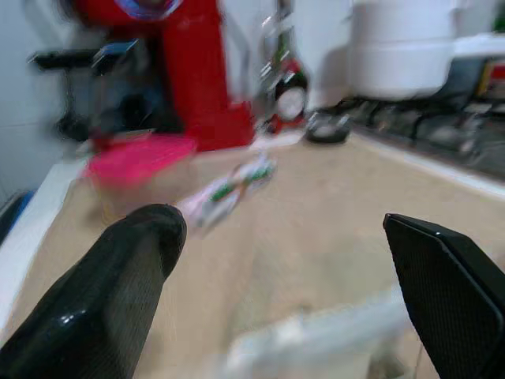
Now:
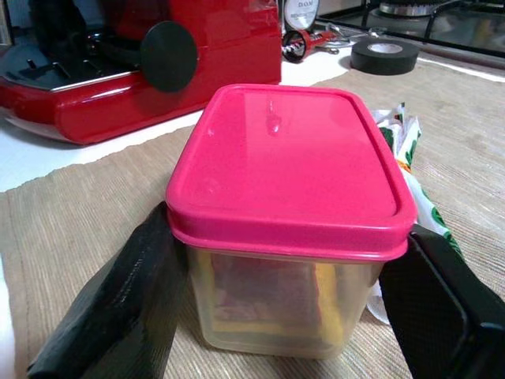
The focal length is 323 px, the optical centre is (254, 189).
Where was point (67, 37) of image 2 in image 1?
[140, 113]
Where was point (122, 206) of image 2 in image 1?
hidden
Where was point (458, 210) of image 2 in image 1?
[268, 204]
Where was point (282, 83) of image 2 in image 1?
[256, 146]
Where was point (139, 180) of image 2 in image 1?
hidden
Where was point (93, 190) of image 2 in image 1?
hidden
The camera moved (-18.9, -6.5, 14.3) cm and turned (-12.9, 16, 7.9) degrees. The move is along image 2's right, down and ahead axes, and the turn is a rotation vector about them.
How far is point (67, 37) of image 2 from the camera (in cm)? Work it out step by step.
In image 1: (140, 113)
Lens distortion: small
Corrected for the turn = (140, 113) rotated by (12.9, -16, -7.9) degrees = (-11, 38)
Parallax in x = -11 - 67 = -78 px
Pixels from centre = -11 - 254 = -265 px
Depth = (focal length * move right - pixels from centre * move ahead) / parallax = (323 * (-18.9) - (-265) * 14.3) / (-78) = (-6104.7 - (-3789.5)) / (-78) = -2315.2 / (-78) = 29.7 cm
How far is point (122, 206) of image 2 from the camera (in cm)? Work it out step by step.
In image 1: hidden, so can't triangulate
Depth ~ 18.6 cm
